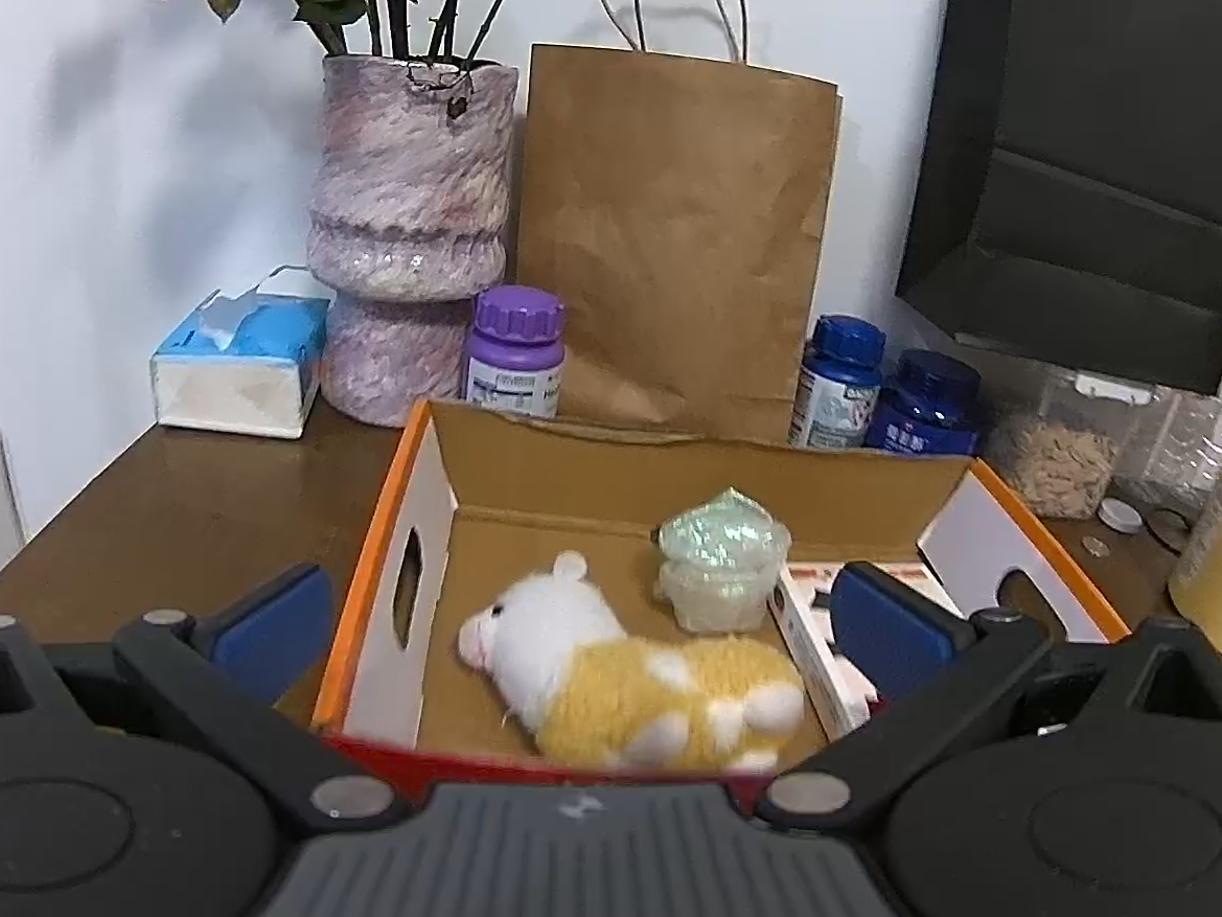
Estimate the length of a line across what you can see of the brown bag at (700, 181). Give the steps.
True size ≈ 20.4 cm
Opposite edges: (523, 161), (827, 196)
Size in pixels = √((827 - 523)² + (196 - 161)²) = 306 px
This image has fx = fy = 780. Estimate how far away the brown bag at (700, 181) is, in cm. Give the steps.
Depth = focal length · true size / size in pixels = 780 · 20.4 / 306 = 52.0 cm
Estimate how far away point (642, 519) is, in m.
0.434
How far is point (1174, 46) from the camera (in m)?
0.379
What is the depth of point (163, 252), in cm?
59.8
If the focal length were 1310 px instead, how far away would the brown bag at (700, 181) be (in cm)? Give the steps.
Depth = focal length · true size / size in pixels = 1310 · 20.4 / 306 = 87.3 cm
